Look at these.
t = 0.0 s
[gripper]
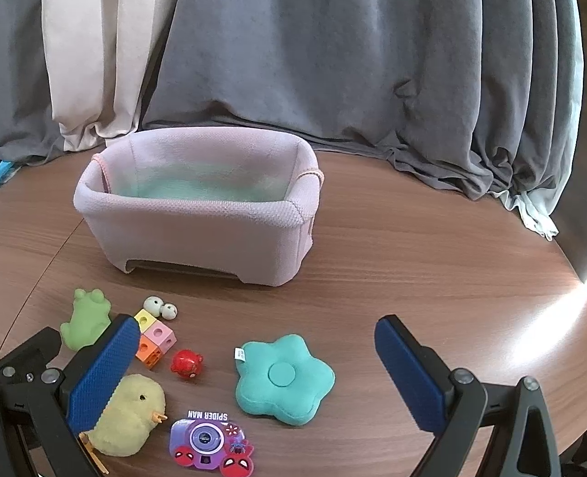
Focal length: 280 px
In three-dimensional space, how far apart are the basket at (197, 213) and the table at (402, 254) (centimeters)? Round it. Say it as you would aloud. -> twenty-six centimetres
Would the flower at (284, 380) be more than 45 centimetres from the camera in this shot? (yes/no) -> no
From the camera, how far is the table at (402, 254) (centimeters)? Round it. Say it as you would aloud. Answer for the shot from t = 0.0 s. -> thirty-five centimetres
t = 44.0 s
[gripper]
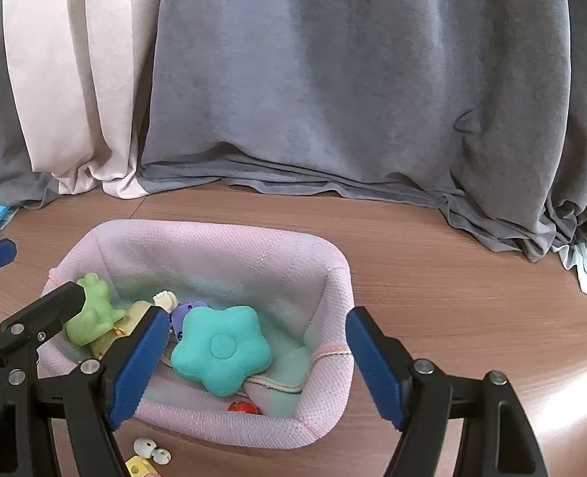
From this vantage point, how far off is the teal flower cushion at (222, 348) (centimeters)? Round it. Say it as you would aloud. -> twenty centimetres
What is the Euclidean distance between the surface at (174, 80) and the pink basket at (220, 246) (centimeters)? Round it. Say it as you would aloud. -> twenty-four centimetres
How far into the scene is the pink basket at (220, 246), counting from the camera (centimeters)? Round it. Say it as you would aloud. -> twenty-one centimetres
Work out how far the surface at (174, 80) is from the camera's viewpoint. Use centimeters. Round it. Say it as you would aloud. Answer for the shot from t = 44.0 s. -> twenty-eight centimetres
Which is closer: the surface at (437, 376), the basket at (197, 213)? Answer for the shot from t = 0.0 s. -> the surface at (437, 376)
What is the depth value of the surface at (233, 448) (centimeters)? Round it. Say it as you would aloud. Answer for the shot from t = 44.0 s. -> eighteen centimetres
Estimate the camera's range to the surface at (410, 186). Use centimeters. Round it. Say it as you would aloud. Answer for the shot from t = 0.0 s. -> forty-nine centimetres
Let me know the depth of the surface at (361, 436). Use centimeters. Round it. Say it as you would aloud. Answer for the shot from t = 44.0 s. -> twenty centimetres
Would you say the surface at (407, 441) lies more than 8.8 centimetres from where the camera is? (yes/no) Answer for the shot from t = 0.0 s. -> yes
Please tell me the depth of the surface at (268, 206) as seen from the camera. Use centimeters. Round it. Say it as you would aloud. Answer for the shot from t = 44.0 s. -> forty-three centimetres
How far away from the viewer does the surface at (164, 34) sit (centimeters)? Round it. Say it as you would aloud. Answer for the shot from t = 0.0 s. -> thirty-seven centimetres
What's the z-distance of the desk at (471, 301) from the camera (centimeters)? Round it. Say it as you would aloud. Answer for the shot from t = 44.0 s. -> thirty centimetres
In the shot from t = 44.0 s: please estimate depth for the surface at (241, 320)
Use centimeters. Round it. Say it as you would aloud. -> twenty-one centimetres
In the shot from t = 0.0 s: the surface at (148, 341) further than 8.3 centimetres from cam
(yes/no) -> yes
